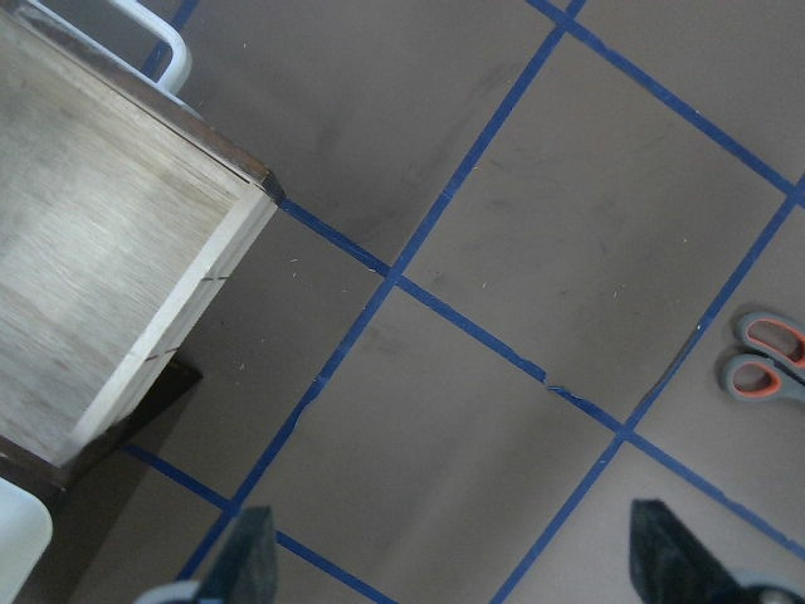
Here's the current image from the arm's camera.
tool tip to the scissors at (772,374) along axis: 12.9 inches
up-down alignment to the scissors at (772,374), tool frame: 1.4 inches down
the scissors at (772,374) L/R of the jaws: Right
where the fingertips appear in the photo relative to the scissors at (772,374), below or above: Below
